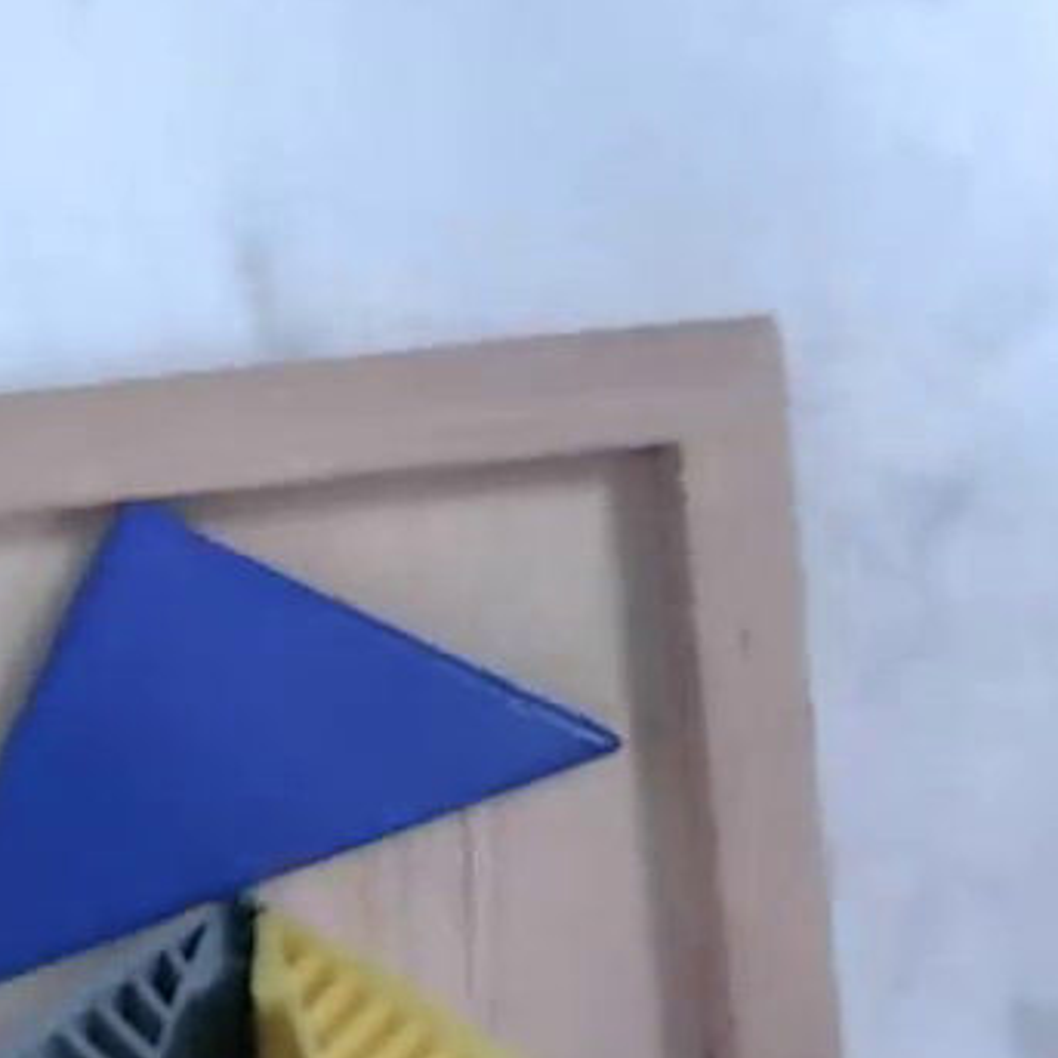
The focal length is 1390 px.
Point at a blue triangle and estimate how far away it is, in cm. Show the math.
Pixel: (226, 751)
Edges: (114, 514), (255, 886)
Size in pixels = √((255 − 114)² + (886 − 514)²) = 398 px
Actual size ≈ 3.5 cm
Depth = focal length × actual size ÷ size in pixels = 1390 × 3.5 ÷ 398 = 12.2 cm
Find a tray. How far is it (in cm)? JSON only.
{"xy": [741, 738], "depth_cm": 12.9}
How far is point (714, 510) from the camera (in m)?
0.13
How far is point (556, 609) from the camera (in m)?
0.13
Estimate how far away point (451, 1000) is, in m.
0.13
